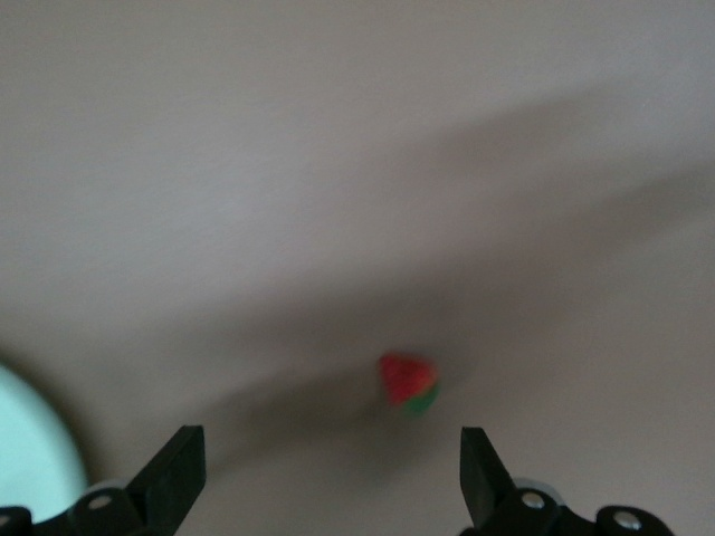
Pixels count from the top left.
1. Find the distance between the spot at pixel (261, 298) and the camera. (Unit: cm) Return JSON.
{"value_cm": 24.6}
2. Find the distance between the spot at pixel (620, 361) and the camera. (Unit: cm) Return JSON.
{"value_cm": 30.0}
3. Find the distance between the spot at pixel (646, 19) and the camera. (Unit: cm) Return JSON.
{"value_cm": 29.2}
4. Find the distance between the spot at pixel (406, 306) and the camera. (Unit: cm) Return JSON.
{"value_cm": 26.4}
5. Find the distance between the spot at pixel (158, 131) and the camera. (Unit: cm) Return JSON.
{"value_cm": 23.0}
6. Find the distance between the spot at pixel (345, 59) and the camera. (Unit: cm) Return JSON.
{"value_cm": 25.0}
